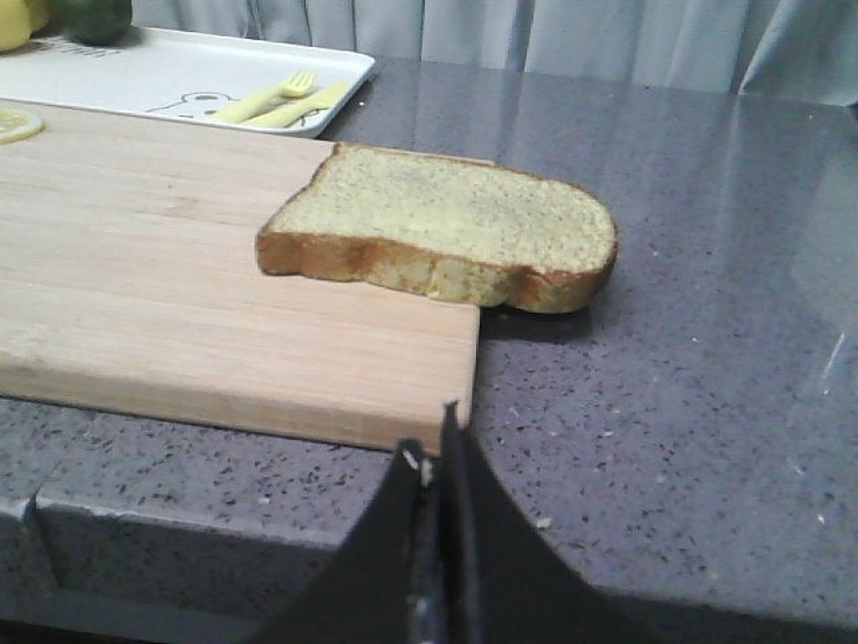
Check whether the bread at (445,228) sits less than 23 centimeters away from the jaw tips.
yes
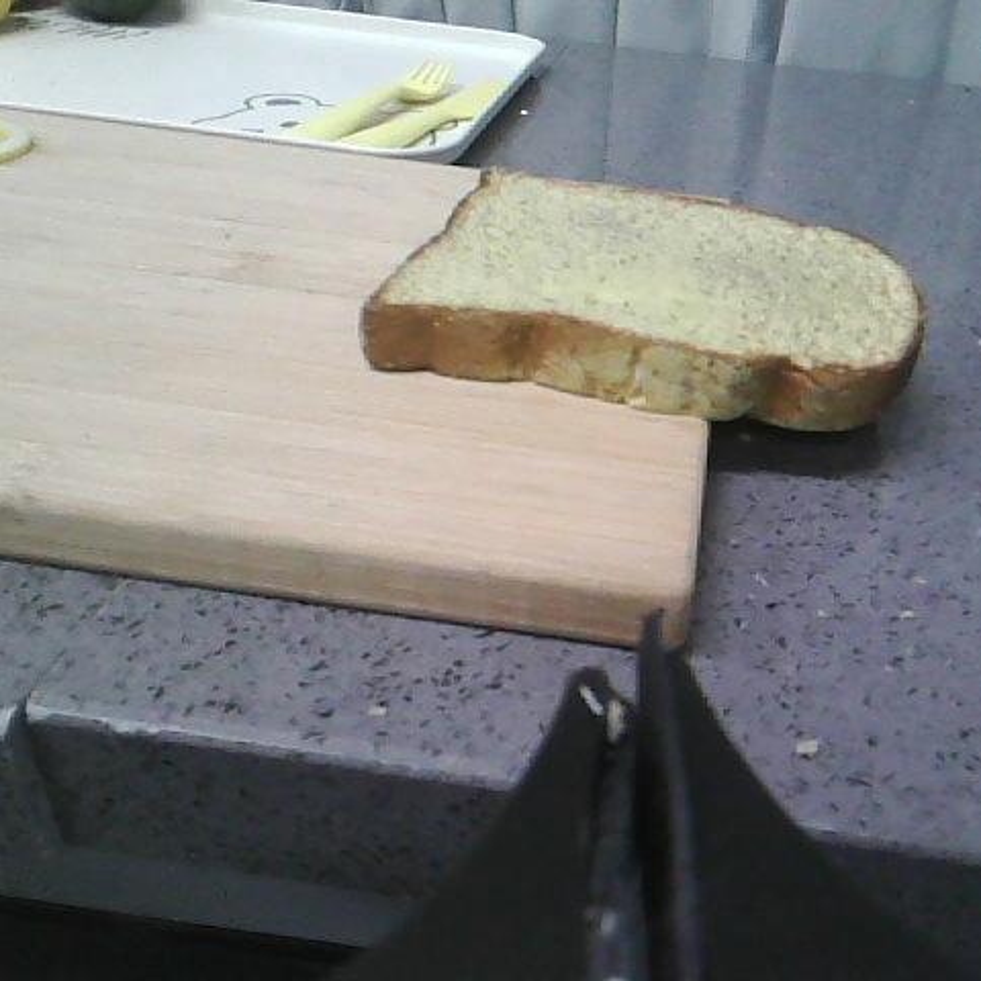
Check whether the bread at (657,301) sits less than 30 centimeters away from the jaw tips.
yes
